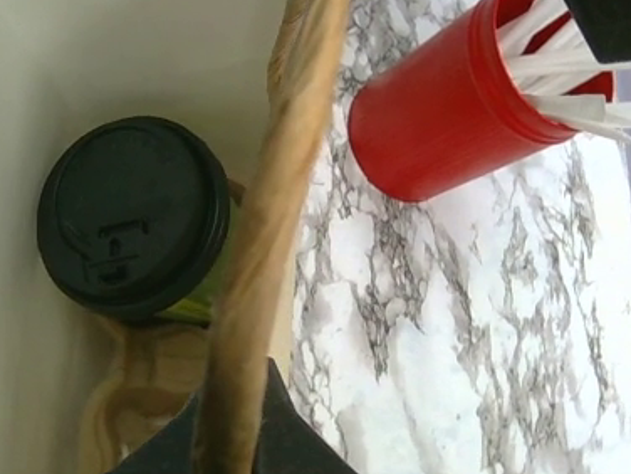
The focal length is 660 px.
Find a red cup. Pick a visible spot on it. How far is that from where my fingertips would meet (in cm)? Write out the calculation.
Where the fingertips would meet: pixel (246, 375), depth ≈ 14.9 cm
Red cup: pixel (442, 120), depth ≈ 43.2 cm
Forward = object depth - fingertip depth = 43.2 - 14.9 = 28.3 cm
Right of the fingertips ≈ 11.7 cm
Down from the fingertips ≈ -12.9 cm
Straight-line distance = √(forward² + right² + down²) = √(28.3² + 11.7² + (-12.9)²) = 33.2 cm
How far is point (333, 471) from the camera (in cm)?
8.6
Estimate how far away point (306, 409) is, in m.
0.46
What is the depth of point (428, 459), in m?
0.50
